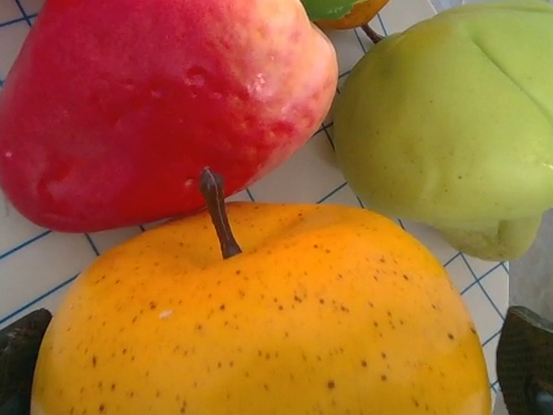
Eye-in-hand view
[request] Sweeping a vertical line from the image's left edge toward its right, would it reach the green fruit at (469, 117) before the green leaf?
(a) no (b) yes
[reply] a
[request] Scanning the photo from the right edge inward, does the green fruit at (469, 117) show up later than the green leaf?
(a) no (b) yes
[reply] a
[request] Would taping a card over the right half of the image leave the red-and-pink fruit at (150, 69) mostly uncovered?
(a) no (b) yes
[reply] b
[request] Where would you grab the red-and-pink fruit at (150, 69), its left or right side, to pull it in toward the middle of the image?
(a) right (b) left
[reply] a
